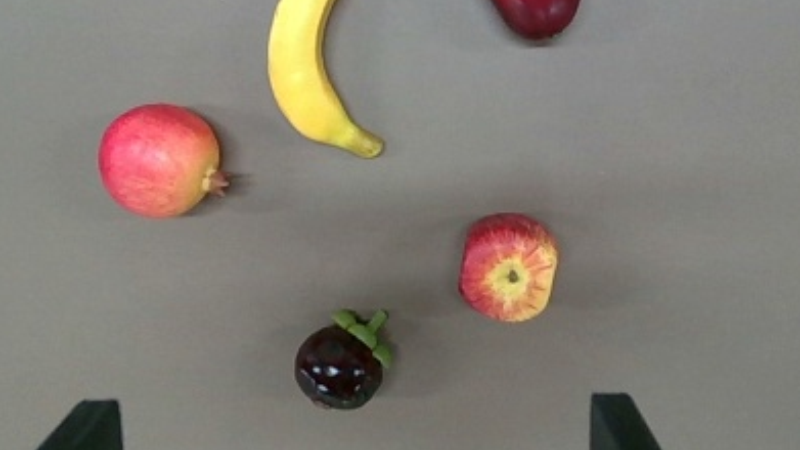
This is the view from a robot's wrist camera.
Using top-left origin pixel coordinates, which of the banana or the dark mangosteen has the minimum vertical coordinate?
The banana.
From the camera's perspective, should a hand pushing the pomegranate sideways away from the gripper start on its right or left side?
Right.
With a left-right mirroring error, which side of the gripper would the pomegranate show up on in the camera image, right or left?
Right.
With a gradient filter shading the lower part of the frame, which of the dark mangosteen or the apple receives heavier shading?
The dark mangosteen.
Quick one, camera's view: which side of the banana is closer to the gripper, right or left?
Right.
Sweeping your eyes right to left across the picture, which one do you see second, the dark mangosteen or the apple?
The dark mangosteen.
